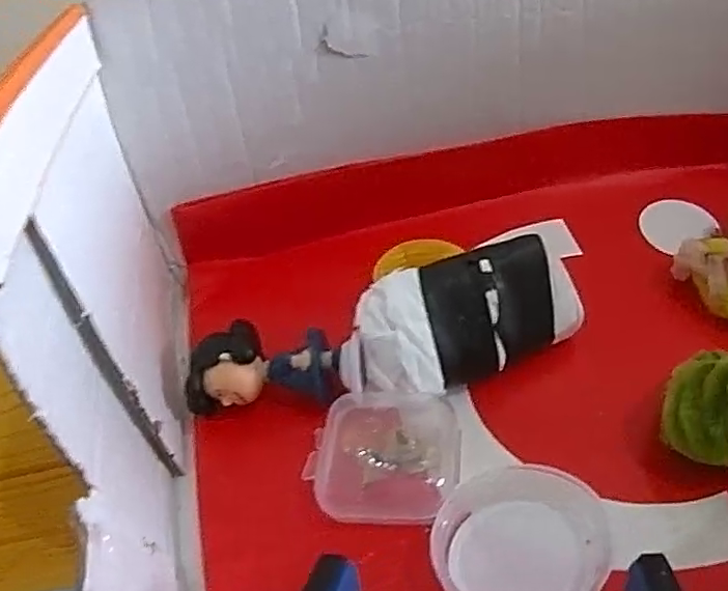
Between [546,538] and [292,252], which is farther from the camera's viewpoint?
[292,252]

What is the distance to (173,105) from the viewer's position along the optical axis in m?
0.191

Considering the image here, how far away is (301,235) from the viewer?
0.743 feet

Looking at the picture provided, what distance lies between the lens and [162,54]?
180 mm

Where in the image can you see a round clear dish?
[522,555]

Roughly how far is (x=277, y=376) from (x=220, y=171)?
0.077 meters

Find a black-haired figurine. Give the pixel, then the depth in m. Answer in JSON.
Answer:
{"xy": [226, 373], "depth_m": 0.172}

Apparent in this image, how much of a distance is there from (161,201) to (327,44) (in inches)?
2.93

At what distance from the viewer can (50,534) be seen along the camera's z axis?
169mm

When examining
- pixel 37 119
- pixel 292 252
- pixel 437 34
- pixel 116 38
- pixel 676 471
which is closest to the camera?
pixel 37 119

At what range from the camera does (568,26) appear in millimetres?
198

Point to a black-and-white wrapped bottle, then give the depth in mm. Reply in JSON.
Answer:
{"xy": [480, 321], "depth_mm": 164}

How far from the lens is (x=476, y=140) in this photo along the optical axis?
0.723 ft

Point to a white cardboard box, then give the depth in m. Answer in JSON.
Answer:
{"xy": [491, 31], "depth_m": 0.197}

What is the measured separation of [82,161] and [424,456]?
11.6 centimetres

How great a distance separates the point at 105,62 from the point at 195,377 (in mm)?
100

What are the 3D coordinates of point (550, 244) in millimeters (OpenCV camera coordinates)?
(64, -19, 216)

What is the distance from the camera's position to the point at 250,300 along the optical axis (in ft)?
0.703

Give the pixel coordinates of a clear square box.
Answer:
(387,456)

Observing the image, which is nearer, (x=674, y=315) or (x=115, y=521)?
(x=115, y=521)

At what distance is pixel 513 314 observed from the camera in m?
0.165

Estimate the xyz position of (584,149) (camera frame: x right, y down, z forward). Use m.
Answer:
(0.081, -0.057, 0.227)
